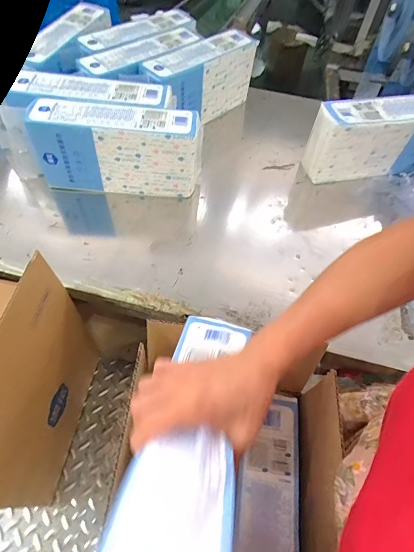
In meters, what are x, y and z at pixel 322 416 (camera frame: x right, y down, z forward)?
(0.189, 0.229, 0.564)

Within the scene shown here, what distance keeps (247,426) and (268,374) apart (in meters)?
0.048

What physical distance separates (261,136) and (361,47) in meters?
1.597

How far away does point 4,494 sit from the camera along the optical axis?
1.673 feet

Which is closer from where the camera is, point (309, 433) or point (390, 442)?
point (390, 442)

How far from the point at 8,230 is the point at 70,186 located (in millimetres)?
153

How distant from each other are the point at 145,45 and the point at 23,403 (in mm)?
770

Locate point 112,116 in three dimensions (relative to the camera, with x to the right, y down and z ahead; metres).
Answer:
(-0.176, -0.299, 0.645)

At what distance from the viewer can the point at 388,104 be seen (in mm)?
732

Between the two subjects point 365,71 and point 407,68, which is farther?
point 365,71

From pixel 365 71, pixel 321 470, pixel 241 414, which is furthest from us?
pixel 365 71

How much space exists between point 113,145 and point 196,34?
1.306 feet

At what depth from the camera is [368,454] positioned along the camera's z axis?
0.362 metres

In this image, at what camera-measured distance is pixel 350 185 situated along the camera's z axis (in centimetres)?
80.9

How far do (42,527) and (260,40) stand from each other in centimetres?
259.0

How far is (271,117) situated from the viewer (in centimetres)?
93.4

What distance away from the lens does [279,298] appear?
639 millimetres

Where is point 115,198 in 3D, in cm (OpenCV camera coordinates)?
(-20.0, -17.0, 75.7)

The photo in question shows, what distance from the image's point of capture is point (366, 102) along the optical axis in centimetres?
72.5

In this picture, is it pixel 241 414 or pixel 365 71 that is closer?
pixel 241 414

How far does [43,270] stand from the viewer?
1.791 feet

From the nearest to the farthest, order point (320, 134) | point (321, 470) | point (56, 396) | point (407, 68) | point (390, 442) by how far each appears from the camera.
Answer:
point (390, 442) → point (321, 470) → point (56, 396) → point (320, 134) → point (407, 68)

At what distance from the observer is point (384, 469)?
0.223 meters
